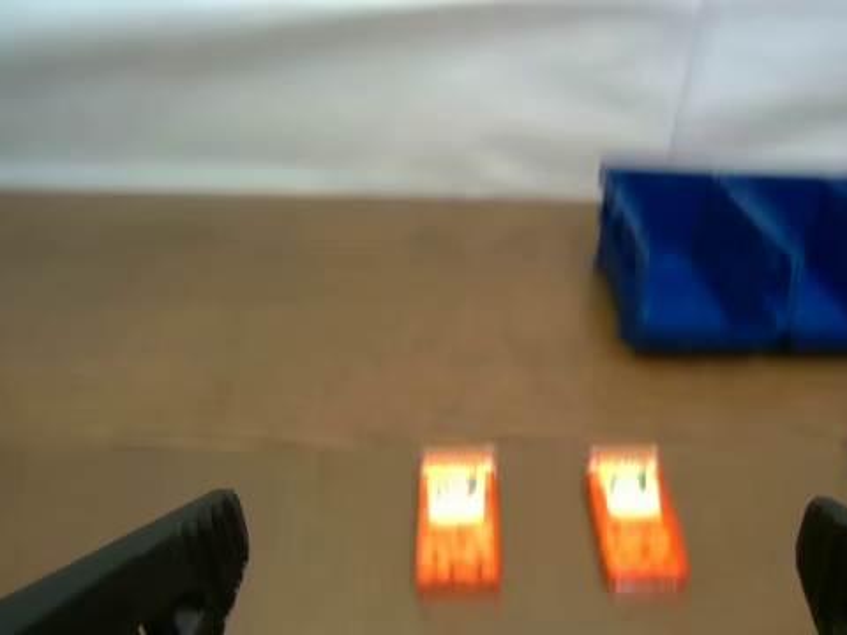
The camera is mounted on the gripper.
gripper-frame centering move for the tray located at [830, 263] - Right 9.1 in; down 3.5 in
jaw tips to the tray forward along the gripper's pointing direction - 14.6 in
